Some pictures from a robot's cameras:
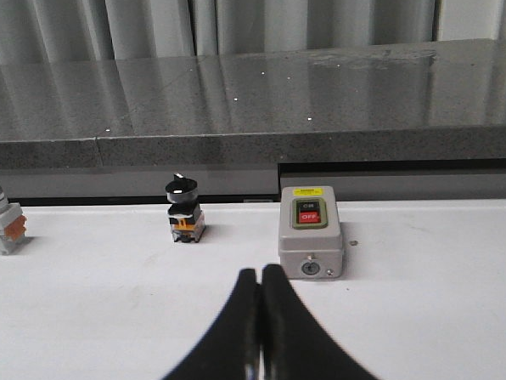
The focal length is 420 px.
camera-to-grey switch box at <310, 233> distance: 0.377 m
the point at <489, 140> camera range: 0.455 m
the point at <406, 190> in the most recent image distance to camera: 0.514 m
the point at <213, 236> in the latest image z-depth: 0.475 m
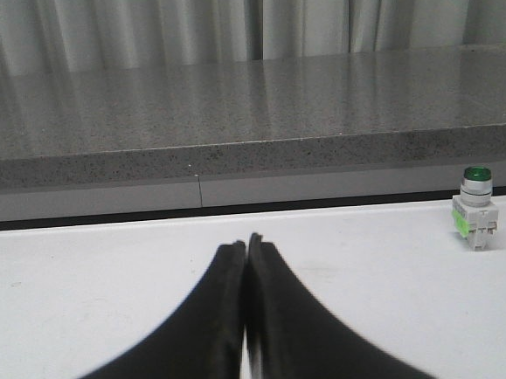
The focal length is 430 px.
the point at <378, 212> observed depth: 0.527 m
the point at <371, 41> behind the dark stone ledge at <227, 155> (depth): 0.563 m
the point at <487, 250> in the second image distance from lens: 0.442 m
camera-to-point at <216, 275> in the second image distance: 0.101 m
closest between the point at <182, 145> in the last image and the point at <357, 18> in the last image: the point at <182, 145> in the last image
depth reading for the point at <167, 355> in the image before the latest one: 0.331 m
